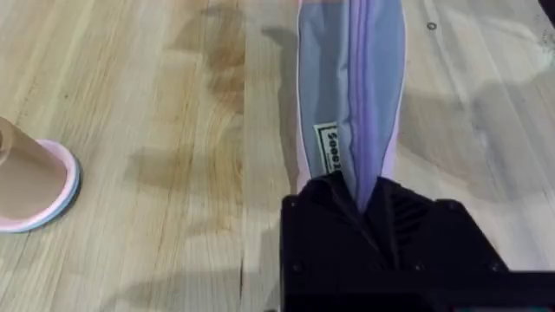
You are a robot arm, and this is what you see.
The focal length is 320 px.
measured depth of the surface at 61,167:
258 mm.
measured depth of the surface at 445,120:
319 mm.
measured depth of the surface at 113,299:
234 mm.
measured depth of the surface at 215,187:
277 mm.
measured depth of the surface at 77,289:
237 mm.
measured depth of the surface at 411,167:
293 mm.
